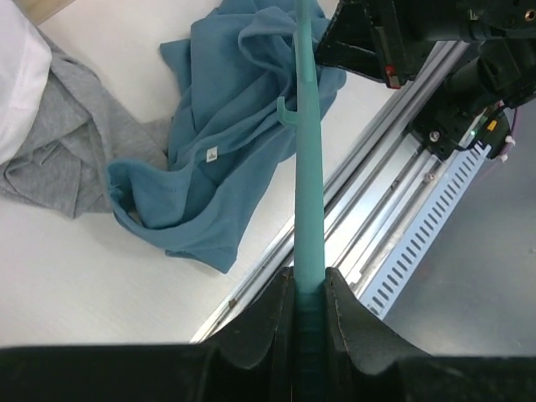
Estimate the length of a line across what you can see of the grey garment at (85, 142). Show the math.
Actual span ≈ 11.5 cm
Edges: (49, 208), (111, 96)
Span in pixels = √((111 − 49)² + (208 − 96)²) = 128 px
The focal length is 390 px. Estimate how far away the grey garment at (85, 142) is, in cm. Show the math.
Depth = focal length × actual span / span in pixels = 390 × 11.5 / 128 = 35.0 cm
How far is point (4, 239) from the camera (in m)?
0.33
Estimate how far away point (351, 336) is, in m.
0.08
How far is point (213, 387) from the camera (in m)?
0.04
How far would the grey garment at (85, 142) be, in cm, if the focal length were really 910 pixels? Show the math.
Depth = focal length × actual span / span in pixels = 910 × 11.5 / 128 = 81.8 cm
